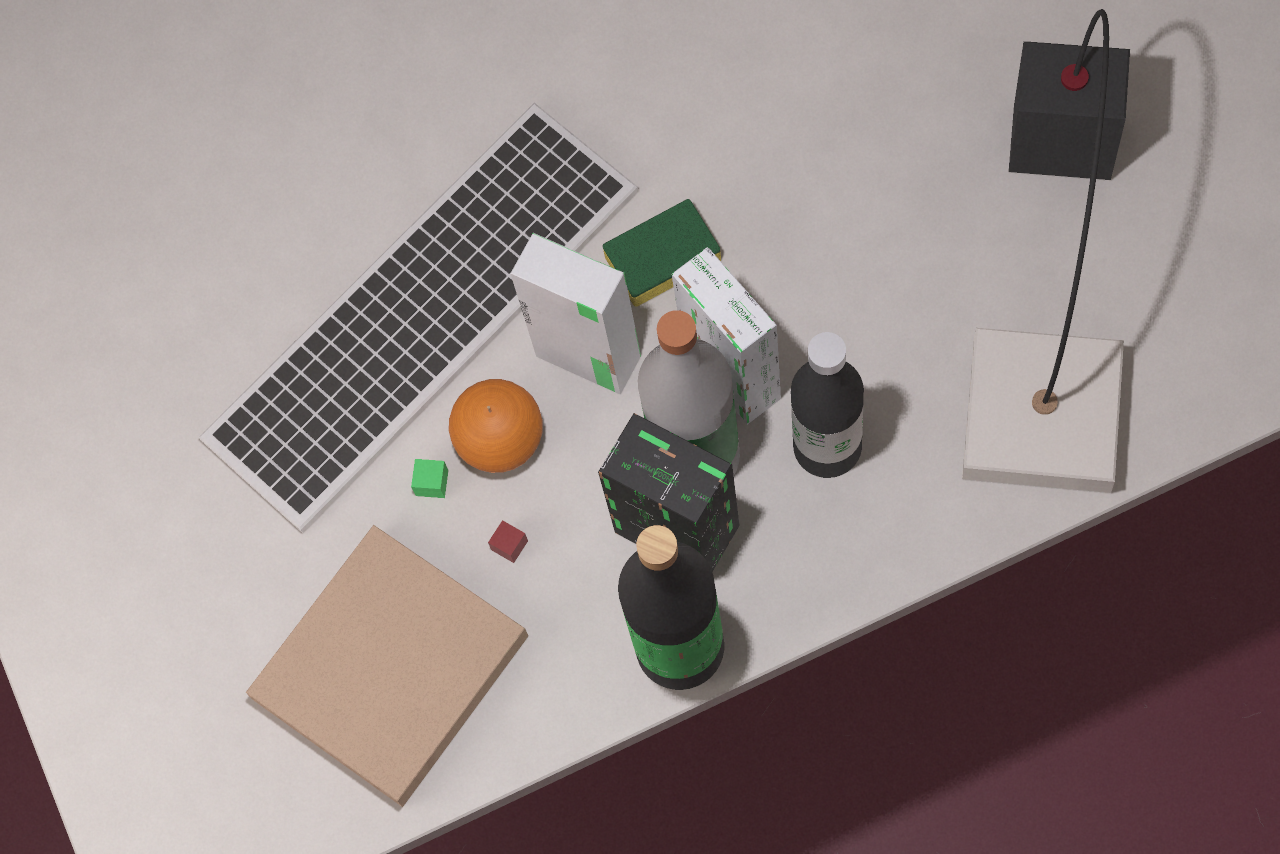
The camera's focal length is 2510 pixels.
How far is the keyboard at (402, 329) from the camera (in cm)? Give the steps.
Physical size: about 43.2 cm
Endpoints: (250, 485), (585, 144)
Apparent size = sqrt((585 - 250)^2 + (485 - 144)^2) = 478 px
Depth = focal length * physical size / apparent size = 2510 * 43.2 / 478 = 226.8 cm
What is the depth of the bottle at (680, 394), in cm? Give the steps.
Physical size: about 7.4 cm
Endpoints: (640, 399), (732, 389)
Apparent size = sqrt((732 - 640)^2 + (399 - 389)^2) = 93 px
Depth = focal length * physical size / apparent size = 2510 * 7.4 / 93 = 199.7 cm
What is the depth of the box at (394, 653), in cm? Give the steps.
Physical size: about 18.0 cm
Endpoints: (323, 750), (450, 578)
Apparent size = sqrt((450 - 323)^2 + (750 - 578)^2) = 214 px
Depth = focal length * physical size / apparent size = 2510 * 18.0 / 214 = 211.1 cm
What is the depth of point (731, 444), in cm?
211.7
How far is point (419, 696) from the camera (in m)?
2.116
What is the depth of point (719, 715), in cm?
274.9
